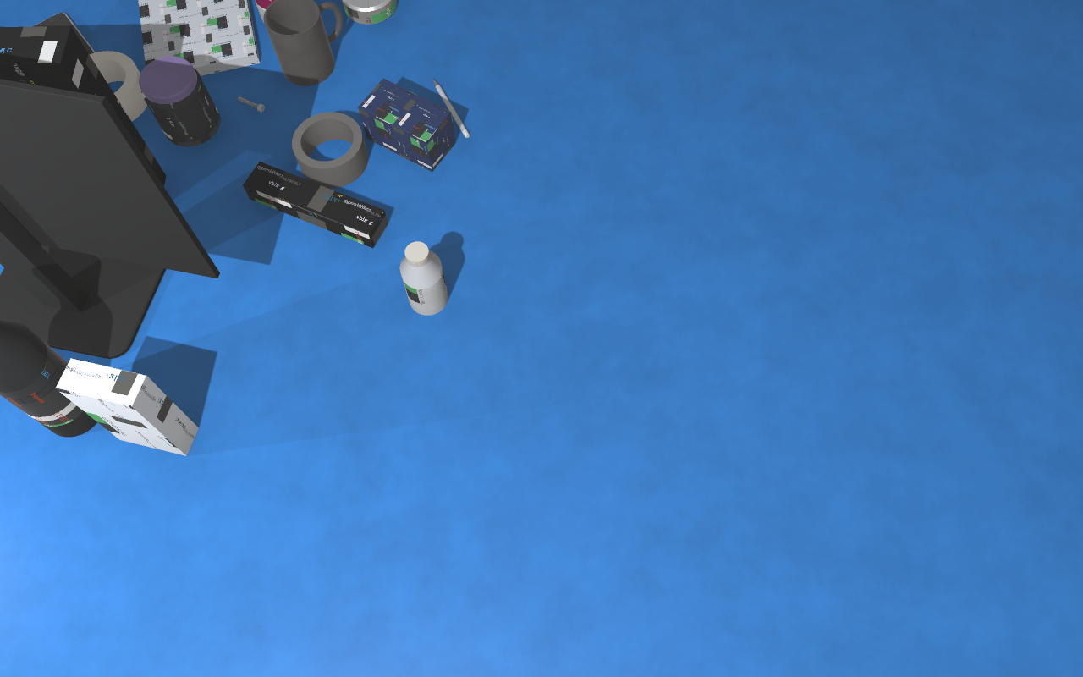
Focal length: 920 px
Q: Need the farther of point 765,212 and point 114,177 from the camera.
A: point 765,212
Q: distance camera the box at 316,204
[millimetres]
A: Roughly 1298 millimeters.
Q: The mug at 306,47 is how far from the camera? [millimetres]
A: Its depth is about 1370 millimeters.
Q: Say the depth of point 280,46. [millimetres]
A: Maybe 1366 millimeters.
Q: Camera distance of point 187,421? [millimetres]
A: Around 1157 millimeters.
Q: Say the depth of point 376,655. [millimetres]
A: Around 1068 millimeters.
